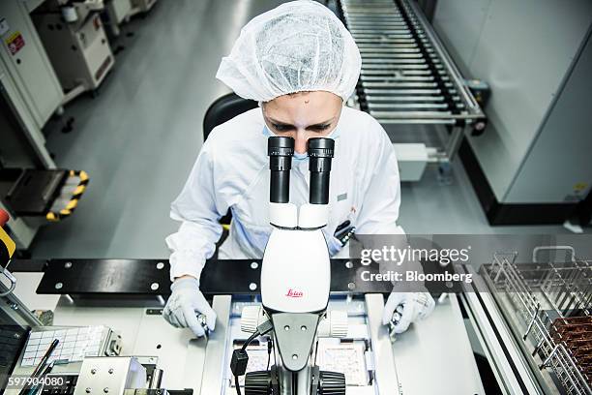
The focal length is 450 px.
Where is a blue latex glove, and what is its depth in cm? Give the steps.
Location: (188, 307)
Endpoints: (175, 280), (203, 334)
Size in the image = sqrt((203 - 175)**2 + (334 - 280)**2) = 61 px
Actual size ~ 11.7 cm
Depth = focal length * actual size / size in the image = 450 * 11.7 / 61 = 86.3 cm
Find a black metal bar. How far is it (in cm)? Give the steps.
Location: (159, 277)
Endpoints: (43, 277), (388, 283)
Size in the image = sqrt((388 - 43)**2 + (283 - 277)**2) = 345 px
Actual size ~ 71.3 cm
Depth = focal length * actual size / size in the image = 450 * 71.3 / 345 = 93.0 cm
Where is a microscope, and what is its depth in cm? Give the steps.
Location: (294, 284)
Endpoints: (288, 394), (311, 138)
Size in the image = sqrt((311 - 288)**2 + (394 - 138)**2) = 257 px
Actual size ~ 36.7 cm
Depth = focal length * actual size / size in the image = 450 * 36.7 / 257 = 64.3 cm
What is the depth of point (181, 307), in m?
0.85
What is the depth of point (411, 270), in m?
0.99
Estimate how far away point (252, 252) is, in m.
1.11
